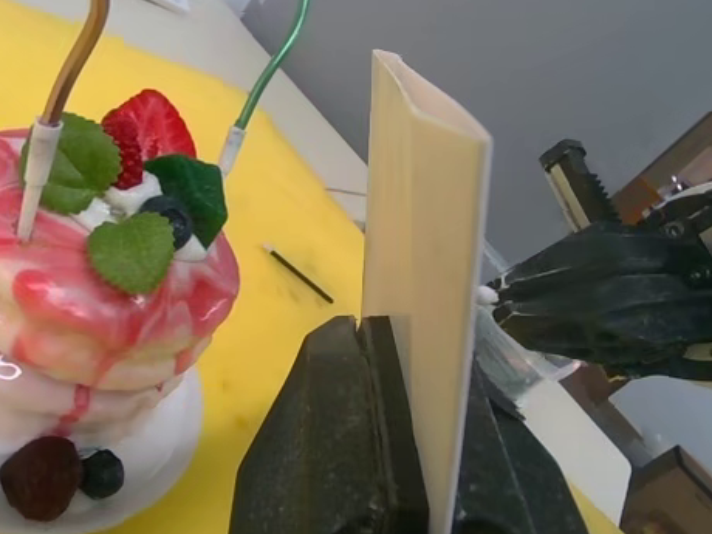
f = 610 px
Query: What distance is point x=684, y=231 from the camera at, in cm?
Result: approx. 17.0 centimeters
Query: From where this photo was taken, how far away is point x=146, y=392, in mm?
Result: approx. 170 millimeters
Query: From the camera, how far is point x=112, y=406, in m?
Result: approx. 0.159 meters
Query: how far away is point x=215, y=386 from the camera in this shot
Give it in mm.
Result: approx. 244 millimeters
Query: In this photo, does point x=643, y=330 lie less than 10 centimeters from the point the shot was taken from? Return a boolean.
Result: false
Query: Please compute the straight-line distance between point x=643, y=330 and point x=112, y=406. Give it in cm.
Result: approx. 13.4 centimeters
